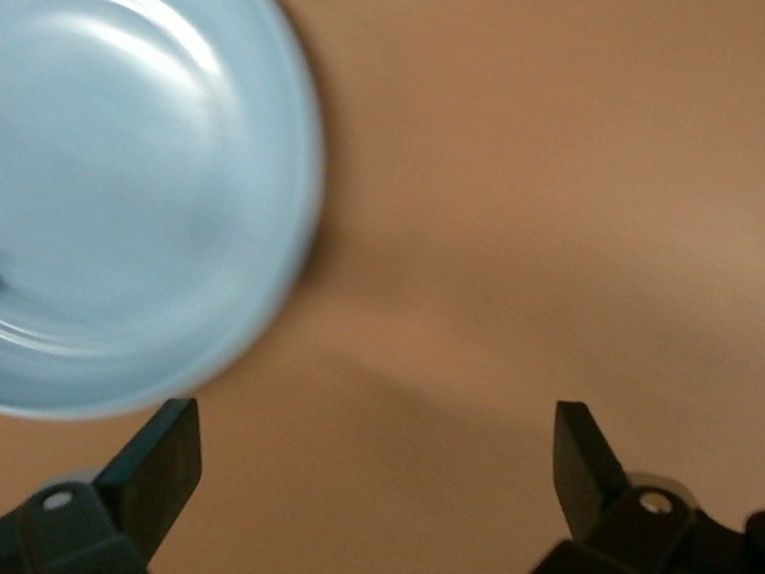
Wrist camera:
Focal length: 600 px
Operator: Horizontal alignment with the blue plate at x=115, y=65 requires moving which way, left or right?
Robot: left
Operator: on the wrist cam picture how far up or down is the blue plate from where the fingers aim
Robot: 11.1 centimeters up
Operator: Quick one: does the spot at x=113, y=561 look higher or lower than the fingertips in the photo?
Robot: lower
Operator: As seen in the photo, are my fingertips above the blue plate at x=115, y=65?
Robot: no
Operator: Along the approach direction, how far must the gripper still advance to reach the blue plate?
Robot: approx. 7.6 centimeters
